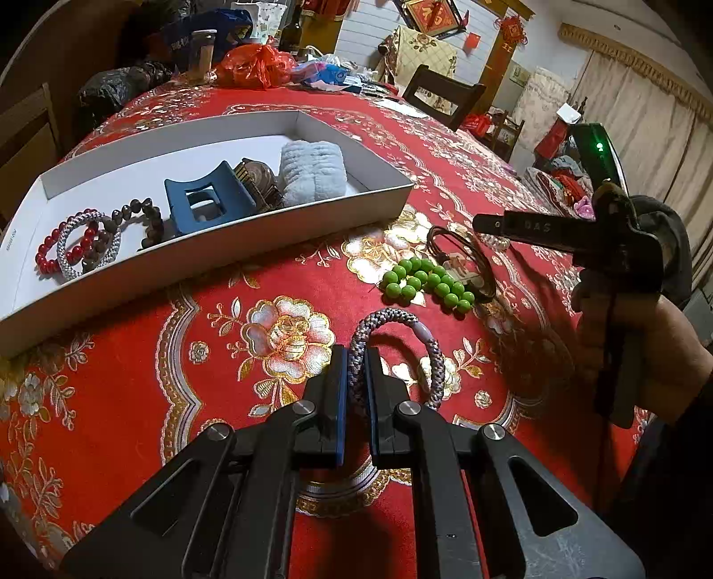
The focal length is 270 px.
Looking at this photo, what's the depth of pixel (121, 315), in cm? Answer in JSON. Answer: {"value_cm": 11.2}
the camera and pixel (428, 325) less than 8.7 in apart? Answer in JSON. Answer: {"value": true}
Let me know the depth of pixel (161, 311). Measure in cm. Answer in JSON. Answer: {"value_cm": 12.2}
